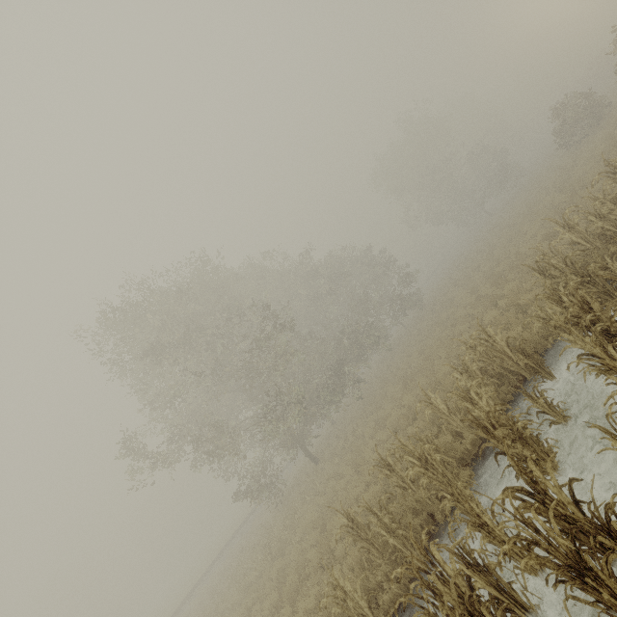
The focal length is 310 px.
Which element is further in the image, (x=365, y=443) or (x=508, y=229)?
(x=508, y=229)

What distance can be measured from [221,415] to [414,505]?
690 inches

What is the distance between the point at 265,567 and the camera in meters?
13.6

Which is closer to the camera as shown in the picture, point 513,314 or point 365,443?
point 513,314

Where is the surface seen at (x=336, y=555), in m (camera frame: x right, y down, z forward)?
(0.79, 6.85, 8.55)

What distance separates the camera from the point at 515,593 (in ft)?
13.2

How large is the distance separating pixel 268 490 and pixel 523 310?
19.9 meters

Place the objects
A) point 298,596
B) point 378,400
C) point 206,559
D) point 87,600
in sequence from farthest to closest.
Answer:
point 87,600, point 206,559, point 378,400, point 298,596

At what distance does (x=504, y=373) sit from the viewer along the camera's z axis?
831 cm

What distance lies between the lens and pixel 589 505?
124 inches

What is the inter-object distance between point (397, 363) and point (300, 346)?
7374 millimetres

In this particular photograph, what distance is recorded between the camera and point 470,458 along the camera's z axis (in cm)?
748

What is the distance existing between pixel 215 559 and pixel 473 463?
3039cm

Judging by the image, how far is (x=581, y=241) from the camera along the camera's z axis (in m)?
8.44

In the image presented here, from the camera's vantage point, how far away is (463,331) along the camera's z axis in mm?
14641

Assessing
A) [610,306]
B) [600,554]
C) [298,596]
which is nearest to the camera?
[600,554]

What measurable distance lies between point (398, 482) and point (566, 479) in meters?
3.27

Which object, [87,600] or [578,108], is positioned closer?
[578,108]
